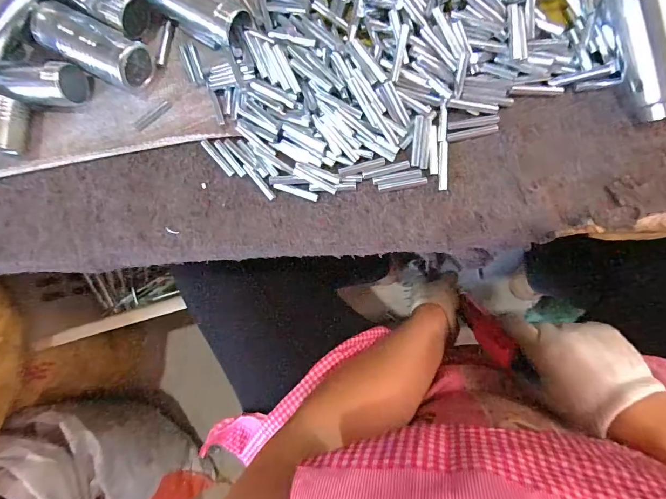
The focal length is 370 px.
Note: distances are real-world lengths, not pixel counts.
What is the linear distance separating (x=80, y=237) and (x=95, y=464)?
1.860 feet

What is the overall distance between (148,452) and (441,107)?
31.89 inches

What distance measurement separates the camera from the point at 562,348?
32.6 cm

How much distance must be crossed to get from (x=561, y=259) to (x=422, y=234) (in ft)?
2.09

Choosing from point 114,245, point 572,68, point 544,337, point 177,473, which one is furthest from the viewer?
point 177,473

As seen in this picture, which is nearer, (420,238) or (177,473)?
(420,238)

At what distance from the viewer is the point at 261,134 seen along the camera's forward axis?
0.22m

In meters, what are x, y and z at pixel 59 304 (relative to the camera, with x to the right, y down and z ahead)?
(-0.470, 0.094, 0.621)

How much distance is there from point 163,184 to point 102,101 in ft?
0.23

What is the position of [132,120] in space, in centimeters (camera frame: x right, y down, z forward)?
(-13.1, -8.4, 23.2)

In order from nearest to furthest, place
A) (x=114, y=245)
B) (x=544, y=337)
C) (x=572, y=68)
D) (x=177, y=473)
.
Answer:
(x=572, y=68), (x=114, y=245), (x=544, y=337), (x=177, y=473)

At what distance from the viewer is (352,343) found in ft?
1.33

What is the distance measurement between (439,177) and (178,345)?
0.88 m

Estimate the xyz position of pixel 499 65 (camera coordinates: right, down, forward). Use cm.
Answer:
(9.1, -10.1, 19.9)

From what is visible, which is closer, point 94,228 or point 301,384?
point 94,228

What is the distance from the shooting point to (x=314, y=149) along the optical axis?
0.21 meters

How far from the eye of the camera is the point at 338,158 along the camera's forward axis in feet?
0.70

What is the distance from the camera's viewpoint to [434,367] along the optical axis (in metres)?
0.41

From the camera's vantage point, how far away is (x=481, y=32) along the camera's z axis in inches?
7.63

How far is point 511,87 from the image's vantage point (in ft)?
0.66

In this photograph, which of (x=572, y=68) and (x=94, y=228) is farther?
(x=94, y=228)

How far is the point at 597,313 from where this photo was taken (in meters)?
0.69

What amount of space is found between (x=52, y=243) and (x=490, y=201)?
284mm
